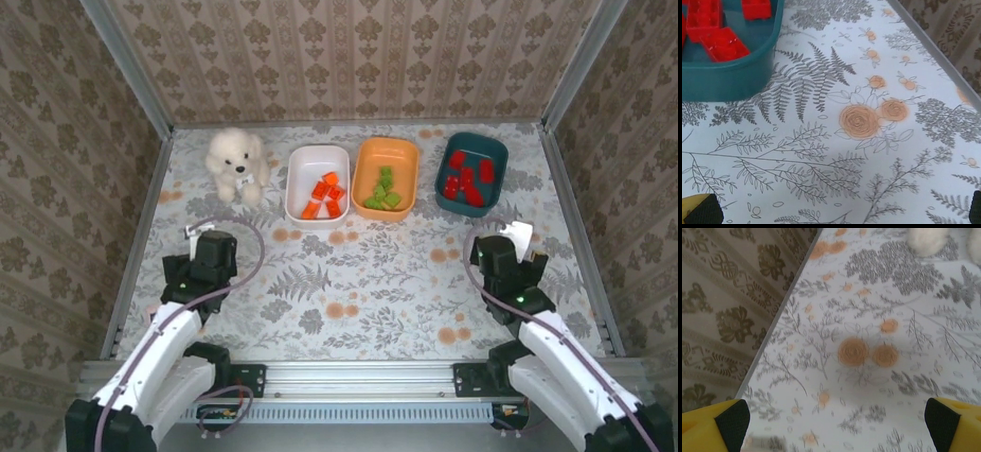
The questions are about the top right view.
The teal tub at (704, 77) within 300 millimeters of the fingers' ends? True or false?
true
